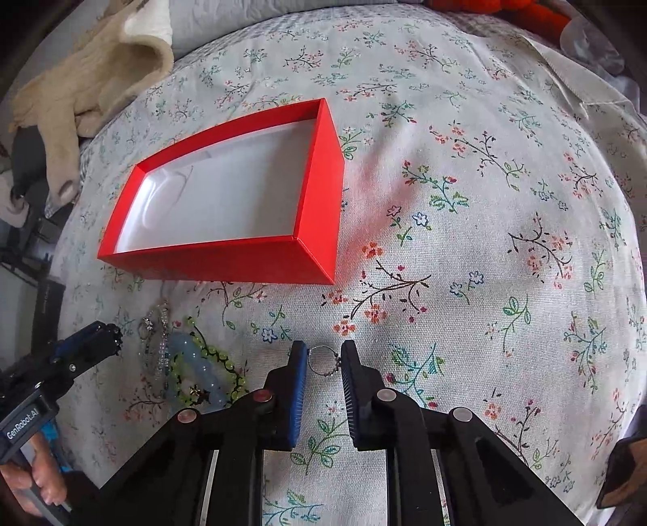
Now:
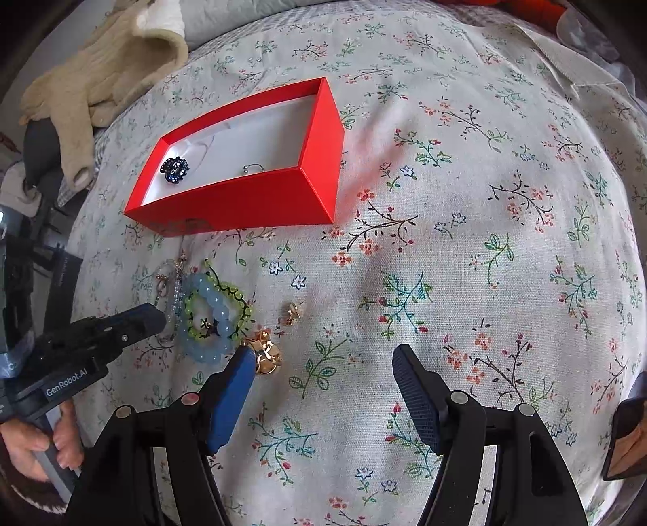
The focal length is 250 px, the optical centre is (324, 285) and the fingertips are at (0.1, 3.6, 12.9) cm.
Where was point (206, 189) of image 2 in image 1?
[186, 248]
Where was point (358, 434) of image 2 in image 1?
[364, 504]
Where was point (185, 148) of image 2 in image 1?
[162, 179]
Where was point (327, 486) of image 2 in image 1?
out of view
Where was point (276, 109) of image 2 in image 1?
[266, 135]
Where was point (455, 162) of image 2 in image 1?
[473, 206]
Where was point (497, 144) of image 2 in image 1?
[515, 180]
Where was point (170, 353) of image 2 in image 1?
[160, 409]
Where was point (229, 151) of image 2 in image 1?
[212, 185]
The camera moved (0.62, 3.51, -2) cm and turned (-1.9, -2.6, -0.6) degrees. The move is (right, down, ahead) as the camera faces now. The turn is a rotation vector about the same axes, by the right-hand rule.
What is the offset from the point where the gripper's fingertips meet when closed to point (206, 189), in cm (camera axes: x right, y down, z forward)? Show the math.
Match in image 1: (186, 248)
Lens distortion: too large to triangulate
Depth ≈ 12.8 cm
Right of the camera ≈ -7.0 cm
Down from the camera ≈ -5.6 cm
Offset = (right, down, depth) − fingertips = (-7.0, -5.6, 12.8) − (0.1, 3.6, 12.9) = (-7.1, -9.2, -0.1) cm
If I closed now, would that point be between the fingertips? no
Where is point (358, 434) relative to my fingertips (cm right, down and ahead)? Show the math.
Match in image 1: (364, 504)
Lens distortion: too large to triangulate
Depth ≈ 12.0 cm
Right of the camera ≈ 1.9 cm
Down from the camera ≈ 8.3 cm
Offset = (right, down, depth) − fingertips = (1.9, 8.3, 12.0) − (0.1, 3.6, 12.9) = (1.8, 4.7, -0.9) cm
If I closed now, would that point be between the fingertips? no
